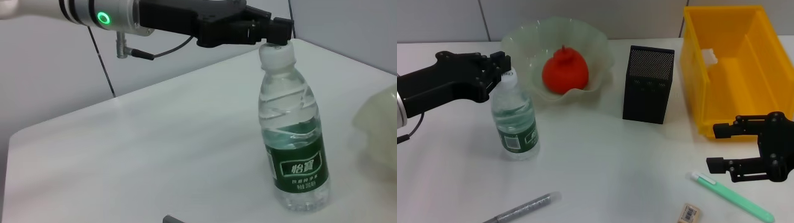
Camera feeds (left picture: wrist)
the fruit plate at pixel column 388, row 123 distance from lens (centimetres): 53.7
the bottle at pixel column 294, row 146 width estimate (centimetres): 5.9
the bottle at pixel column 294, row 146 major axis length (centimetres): 17.6
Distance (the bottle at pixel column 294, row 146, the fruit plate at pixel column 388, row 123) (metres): 0.161
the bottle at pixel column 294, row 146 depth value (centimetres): 43.3
